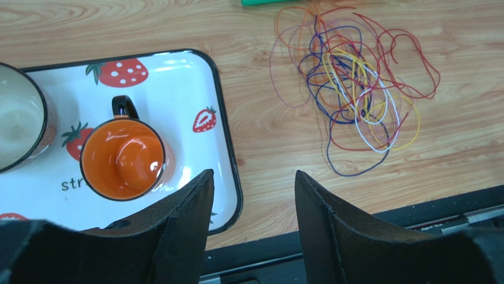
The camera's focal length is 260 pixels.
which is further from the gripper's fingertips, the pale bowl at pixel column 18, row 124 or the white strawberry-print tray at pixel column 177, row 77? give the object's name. the pale bowl
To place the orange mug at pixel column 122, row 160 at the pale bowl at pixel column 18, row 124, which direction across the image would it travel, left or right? left
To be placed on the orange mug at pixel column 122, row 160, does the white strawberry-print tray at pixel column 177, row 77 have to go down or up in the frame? down
